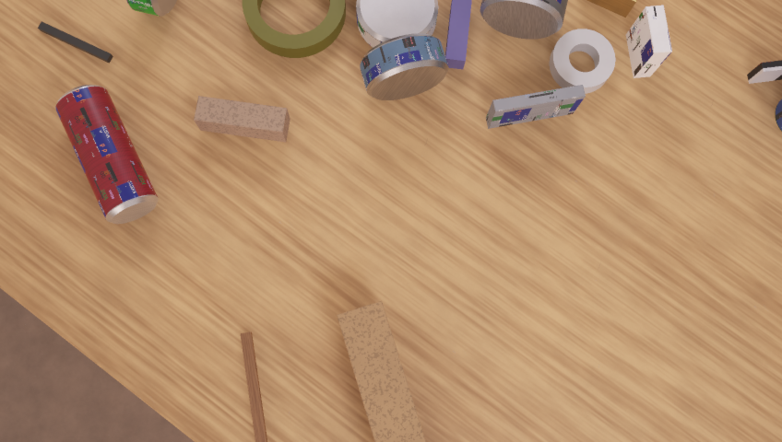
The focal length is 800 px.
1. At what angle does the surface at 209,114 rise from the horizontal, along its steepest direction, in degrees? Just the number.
0
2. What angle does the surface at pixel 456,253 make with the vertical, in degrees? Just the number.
90
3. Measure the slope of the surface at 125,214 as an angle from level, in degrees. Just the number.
89
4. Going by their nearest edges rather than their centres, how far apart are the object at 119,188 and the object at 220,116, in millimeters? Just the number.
65
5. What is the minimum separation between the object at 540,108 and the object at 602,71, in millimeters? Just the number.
12
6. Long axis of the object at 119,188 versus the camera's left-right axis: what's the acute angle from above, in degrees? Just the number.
63
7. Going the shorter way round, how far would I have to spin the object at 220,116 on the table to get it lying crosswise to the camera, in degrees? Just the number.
8
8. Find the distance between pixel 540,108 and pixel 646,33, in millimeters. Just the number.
130
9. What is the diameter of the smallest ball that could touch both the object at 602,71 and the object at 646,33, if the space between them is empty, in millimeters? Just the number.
22
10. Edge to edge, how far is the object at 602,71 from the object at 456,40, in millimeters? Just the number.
90
